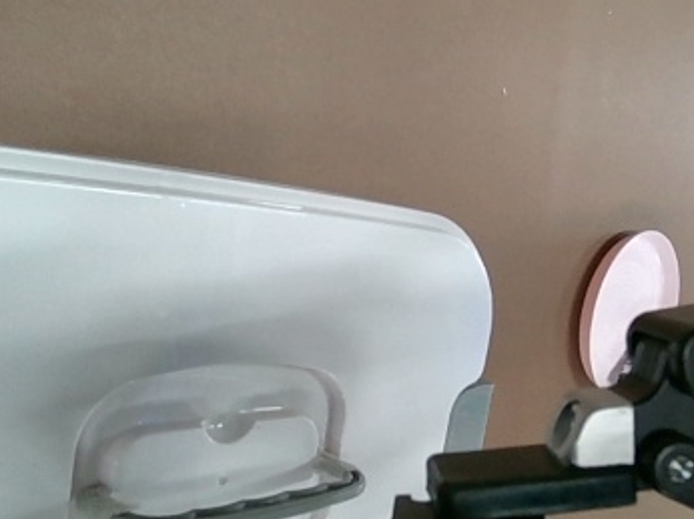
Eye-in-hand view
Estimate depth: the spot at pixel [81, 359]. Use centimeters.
27.5 cm.
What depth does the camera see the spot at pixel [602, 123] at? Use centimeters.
72.7 cm.
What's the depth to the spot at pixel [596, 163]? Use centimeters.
73.2 cm.
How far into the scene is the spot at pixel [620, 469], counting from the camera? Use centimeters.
16.0 cm.
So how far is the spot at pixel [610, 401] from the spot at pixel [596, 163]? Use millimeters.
610 mm.
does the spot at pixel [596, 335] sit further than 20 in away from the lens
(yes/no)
Yes.
